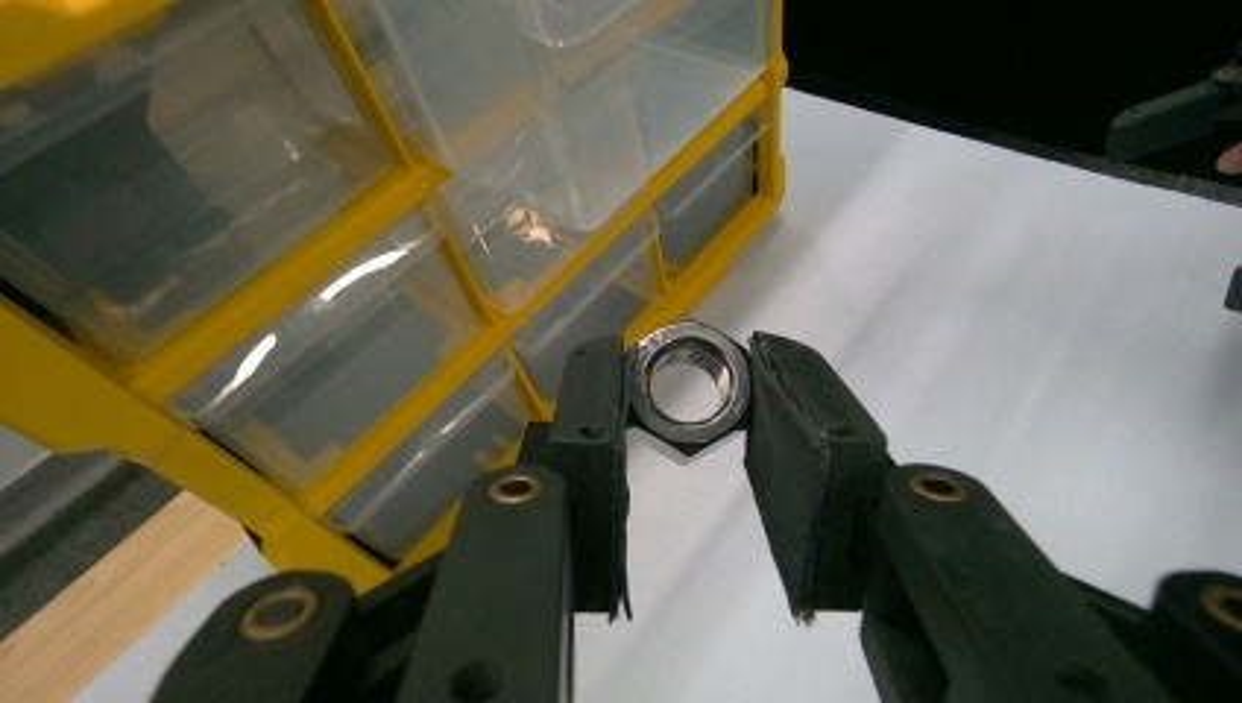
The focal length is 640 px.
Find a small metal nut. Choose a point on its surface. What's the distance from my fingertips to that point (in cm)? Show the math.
Where the fingertips would meet: at (676, 393), depth ≈ 11.4 cm
Small metal nut: at (683, 344), depth ≈ 9.6 cm
Forward = object depth - fingertip depth = 9.6 - 11.4 = -1.8 cm
Right of the fingertips ≈ 0.0 cm
Down from the fingertips ≈ -0.9 cm
Distance = sqrt(forward^2 + right^2 + down^2) = sqrt((-1.8)^2 + 0.0^2 + (-0.9)^2) = 2.0 cm
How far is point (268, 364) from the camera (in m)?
0.227
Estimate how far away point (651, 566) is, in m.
0.355
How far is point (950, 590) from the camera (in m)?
0.054
